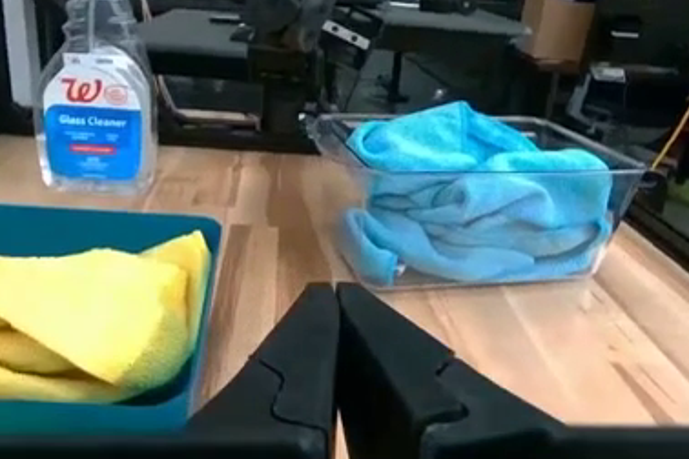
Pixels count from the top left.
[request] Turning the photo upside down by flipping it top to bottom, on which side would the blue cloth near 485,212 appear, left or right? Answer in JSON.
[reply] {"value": "right"}
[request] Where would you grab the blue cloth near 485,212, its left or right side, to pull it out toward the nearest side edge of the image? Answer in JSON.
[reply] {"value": "right"}
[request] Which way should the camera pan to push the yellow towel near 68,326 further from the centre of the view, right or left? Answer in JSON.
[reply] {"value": "right"}
